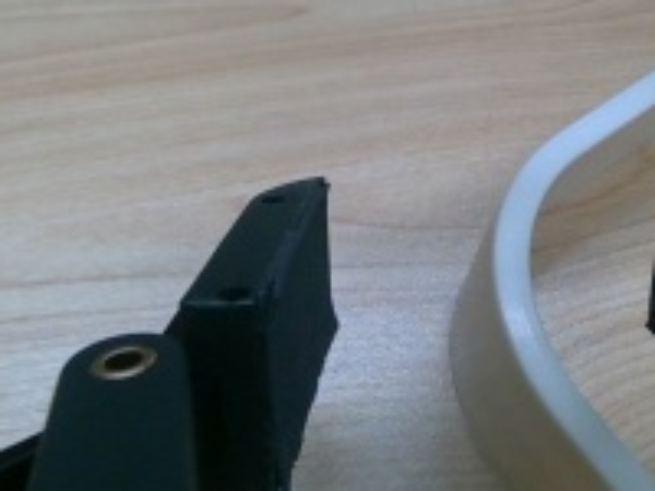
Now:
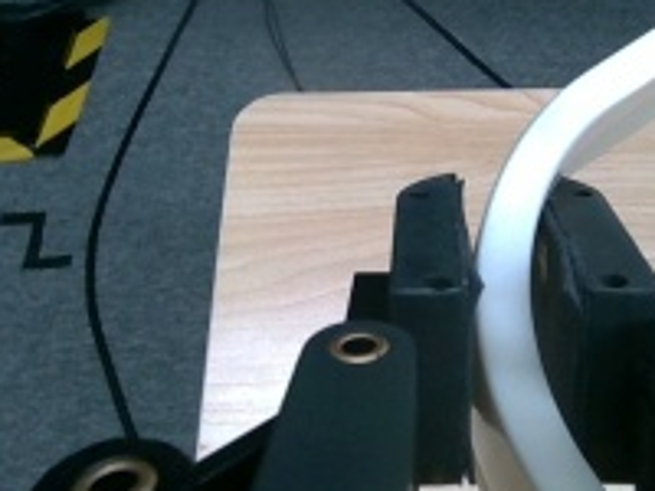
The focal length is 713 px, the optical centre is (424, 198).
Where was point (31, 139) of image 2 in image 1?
out of view
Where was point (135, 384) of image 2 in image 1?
out of view
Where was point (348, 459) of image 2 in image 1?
on the gripper
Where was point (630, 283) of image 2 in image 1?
on the gripper
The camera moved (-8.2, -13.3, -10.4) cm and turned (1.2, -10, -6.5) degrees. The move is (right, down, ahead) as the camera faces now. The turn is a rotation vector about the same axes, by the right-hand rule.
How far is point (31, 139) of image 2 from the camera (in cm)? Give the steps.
In image 1: out of view, so can't triangulate
Depth ≈ 110.9 cm
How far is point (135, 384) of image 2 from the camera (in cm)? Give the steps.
In image 1: out of view, so can't triangulate
Depth ≈ 90.8 cm
